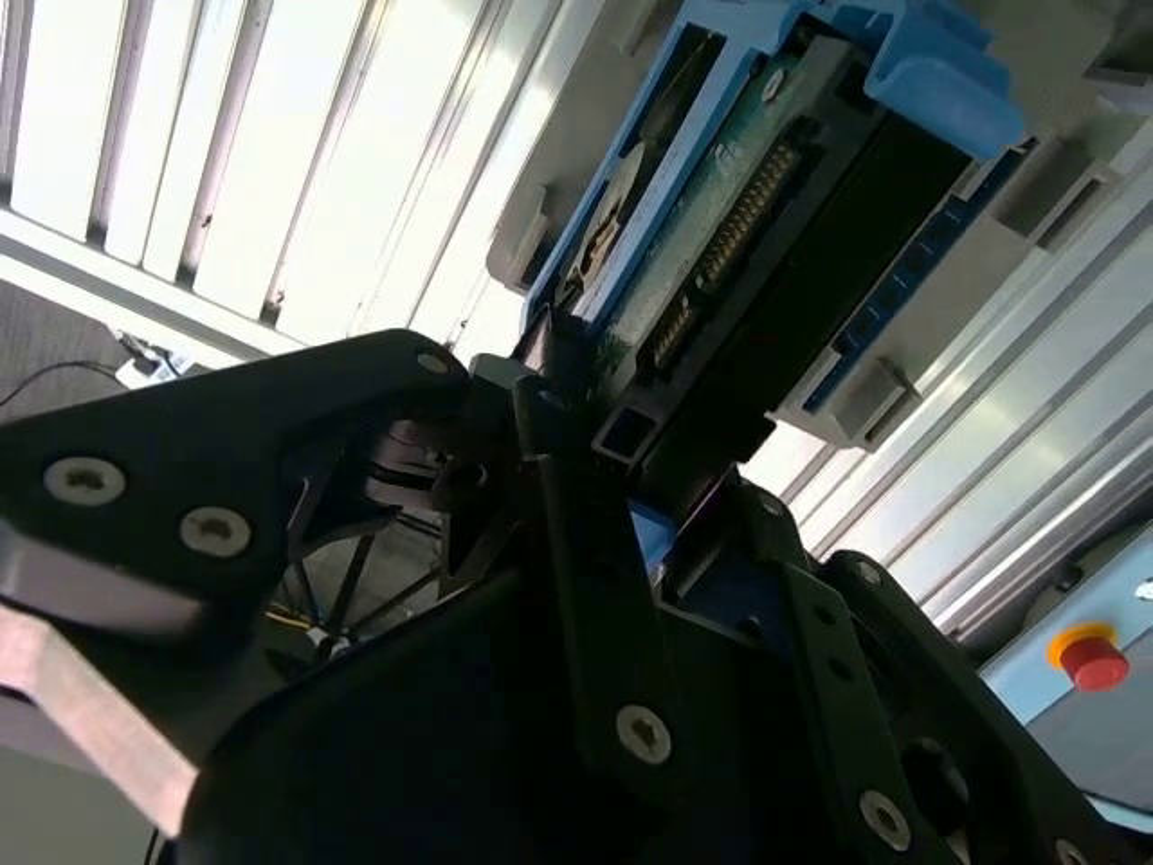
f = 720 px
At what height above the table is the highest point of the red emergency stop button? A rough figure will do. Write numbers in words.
two inches
